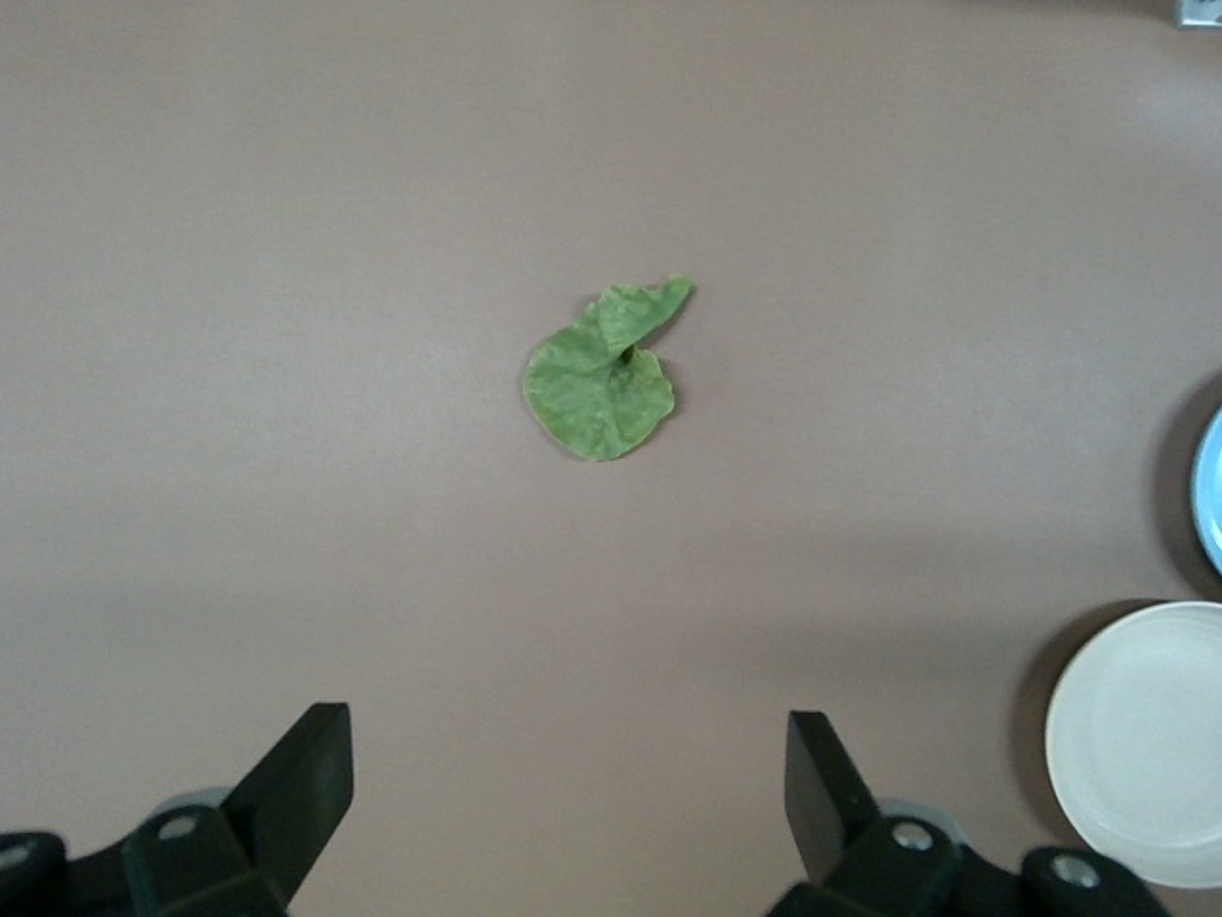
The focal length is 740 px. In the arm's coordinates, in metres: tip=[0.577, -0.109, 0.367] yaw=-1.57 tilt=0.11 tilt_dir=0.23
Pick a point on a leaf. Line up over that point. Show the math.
Leaf: at (600, 392)
Where the gripper would land: (617, 559)
Error right in the picture ≈ -0.010 m
Error up in the picture ≈ 0.120 m
Picture right, in the arm's axes = (cos(yaw), sin(yaw)) = (cos(-1.57), sin(-1.57)) = (0.001, -1.000)
Picture up, in the arm's axes = (-sin(yaw), cos(yaw)) = (1.000, 0.001)
Move = error right × picture right + error up × picture up = -0.010 × (0.001, -1.000) + 0.120 × (1.000, 0.001) = (0.120, 0.010) m
New position = tip + move = (0.577, -0.109) + (0.120, 0.010) = (0.697, -0.099) m
Distance to move = √(0.120² + 0.010²) = 0.120 m
Lined up already (within 0.02 m)? 0.120 ≥ 0.02, so no
